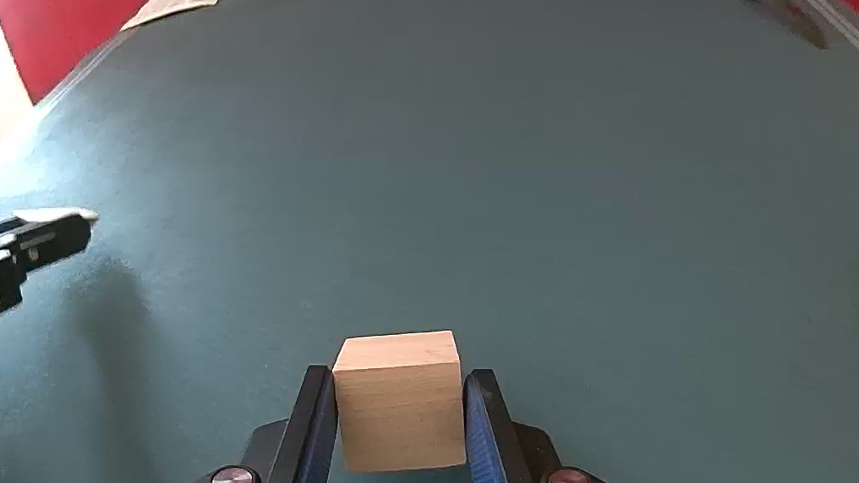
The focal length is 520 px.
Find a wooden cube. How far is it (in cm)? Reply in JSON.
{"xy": [400, 401], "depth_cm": 11.3}
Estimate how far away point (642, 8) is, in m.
0.31
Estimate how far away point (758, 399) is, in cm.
12.2
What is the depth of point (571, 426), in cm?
13.3
